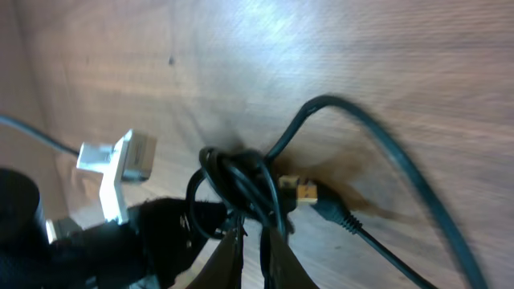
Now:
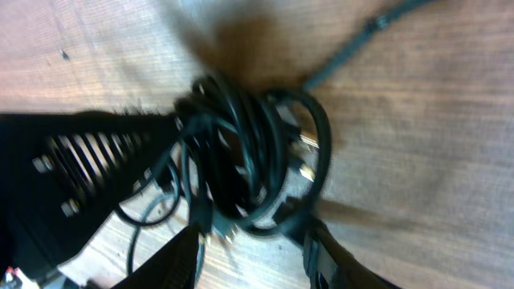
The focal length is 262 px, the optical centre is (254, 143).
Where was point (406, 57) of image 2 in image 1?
[485, 104]
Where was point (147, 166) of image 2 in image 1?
moved
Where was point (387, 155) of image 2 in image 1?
[455, 179]
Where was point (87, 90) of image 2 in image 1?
[183, 91]
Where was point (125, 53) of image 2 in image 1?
[230, 67]
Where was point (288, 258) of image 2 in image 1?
[343, 259]
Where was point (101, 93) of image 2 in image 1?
[196, 95]
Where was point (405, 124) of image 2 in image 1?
[476, 156]
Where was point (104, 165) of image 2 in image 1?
moved
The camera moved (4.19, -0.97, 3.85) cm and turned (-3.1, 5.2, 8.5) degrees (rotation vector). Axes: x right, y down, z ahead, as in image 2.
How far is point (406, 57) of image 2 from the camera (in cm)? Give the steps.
Same point in image 1: (485, 104)
Lens distortion: small
Without the rotation = (485, 104) rotated by (3.1, -5.2, -8.5) degrees = (440, 62)
Shift in x = 440 - 406 = 34 px
Pixels from centre = 440 - 254 = 186 px
Depth = (focal length × move right - pixels from centre × move ahead) / shift = (262 × 4.19 - 186 × 3.85) / 34 = (1097.78 - 716.1) / 34 = 381.68 / 34 = 11.2 cm
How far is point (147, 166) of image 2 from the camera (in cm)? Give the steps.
Same point in image 1: it moved, so can't triangulate
Depth by eye ≈ 13.4 cm
